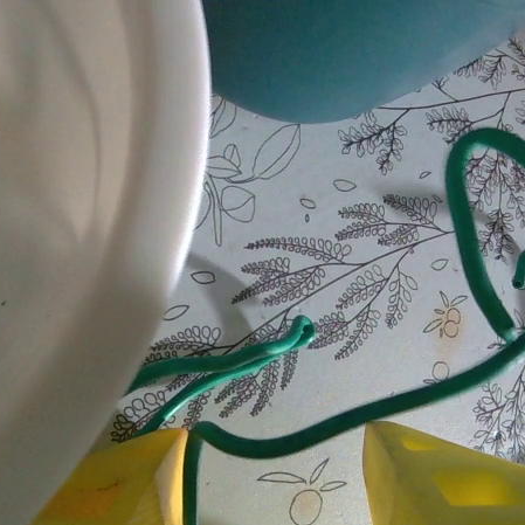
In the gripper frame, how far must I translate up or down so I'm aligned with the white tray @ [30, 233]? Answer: up 41 mm
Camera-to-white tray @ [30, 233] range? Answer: approx. 89 mm
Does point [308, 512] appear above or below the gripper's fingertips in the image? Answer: below
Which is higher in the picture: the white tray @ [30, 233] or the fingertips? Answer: the white tray @ [30, 233]
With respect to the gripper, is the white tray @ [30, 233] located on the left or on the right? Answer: left
